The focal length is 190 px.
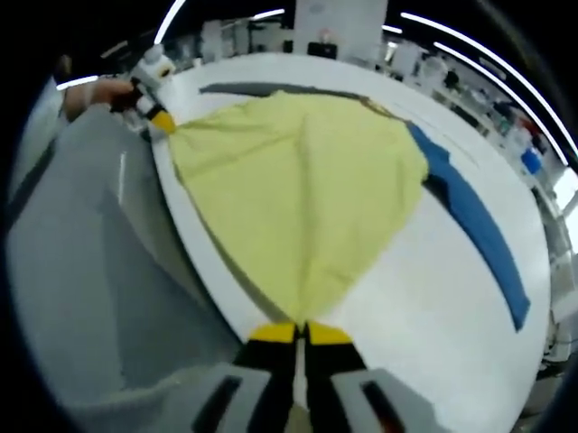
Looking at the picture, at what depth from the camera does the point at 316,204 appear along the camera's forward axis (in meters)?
0.172

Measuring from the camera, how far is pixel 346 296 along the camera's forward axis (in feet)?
0.429

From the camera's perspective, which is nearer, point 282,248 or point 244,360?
point 244,360

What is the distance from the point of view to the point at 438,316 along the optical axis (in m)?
0.121

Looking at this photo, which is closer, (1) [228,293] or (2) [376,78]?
(1) [228,293]

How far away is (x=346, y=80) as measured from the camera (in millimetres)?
482

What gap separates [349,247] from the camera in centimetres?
15.0

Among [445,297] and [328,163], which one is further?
[328,163]

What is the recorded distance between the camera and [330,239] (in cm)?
15.3

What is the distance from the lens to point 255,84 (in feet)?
1.284

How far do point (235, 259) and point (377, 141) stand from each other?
0.816 feet

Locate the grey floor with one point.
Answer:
(81, 271)

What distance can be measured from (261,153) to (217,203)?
0.085 meters

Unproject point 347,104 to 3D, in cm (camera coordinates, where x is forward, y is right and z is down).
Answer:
(31.7, 10.2, -26.6)

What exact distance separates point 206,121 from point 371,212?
0.296m

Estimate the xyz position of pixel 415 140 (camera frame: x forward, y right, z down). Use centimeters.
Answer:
(26.2, 21.1, -16.6)

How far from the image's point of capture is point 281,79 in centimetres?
42.4

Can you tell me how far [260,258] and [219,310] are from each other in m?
0.052
